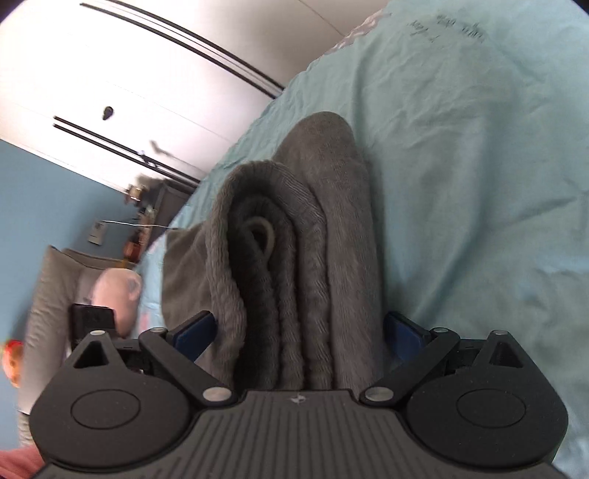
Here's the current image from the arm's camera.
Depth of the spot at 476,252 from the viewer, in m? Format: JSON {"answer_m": 0.092}
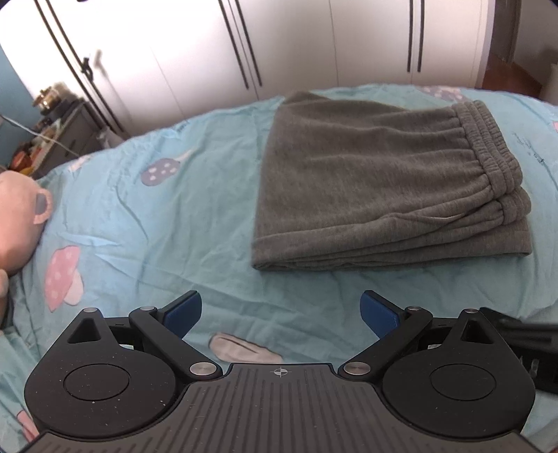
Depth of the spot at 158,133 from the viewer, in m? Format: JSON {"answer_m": 0.513}
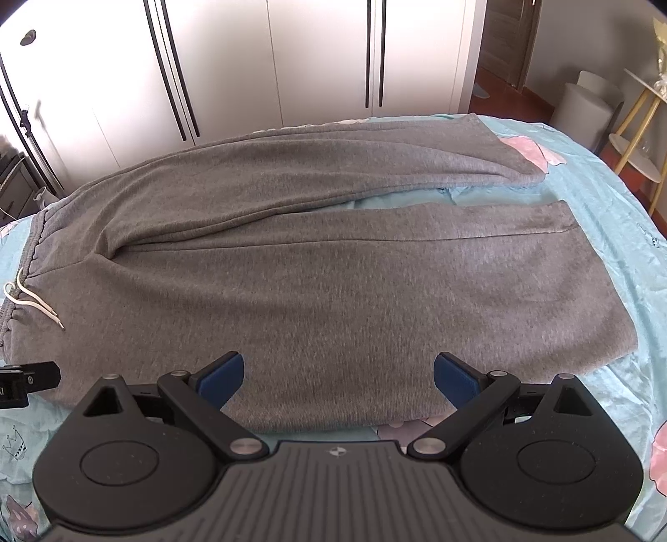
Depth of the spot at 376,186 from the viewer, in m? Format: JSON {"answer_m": 0.396}
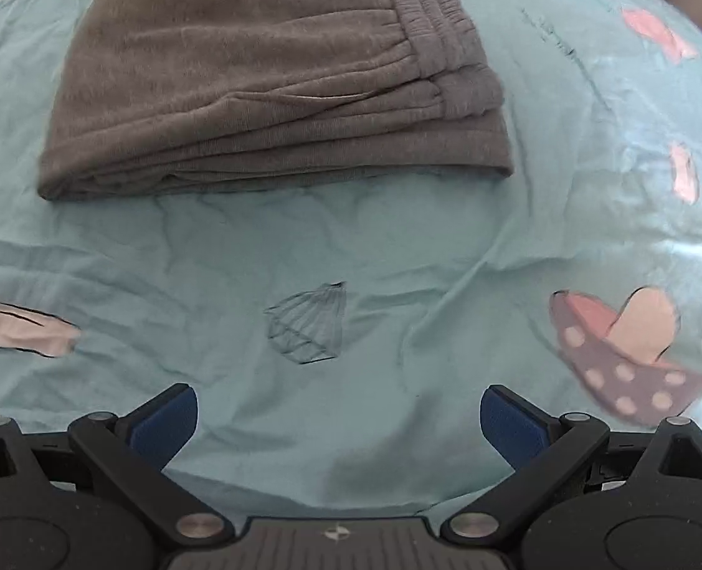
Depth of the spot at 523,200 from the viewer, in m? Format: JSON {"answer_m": 0.334}
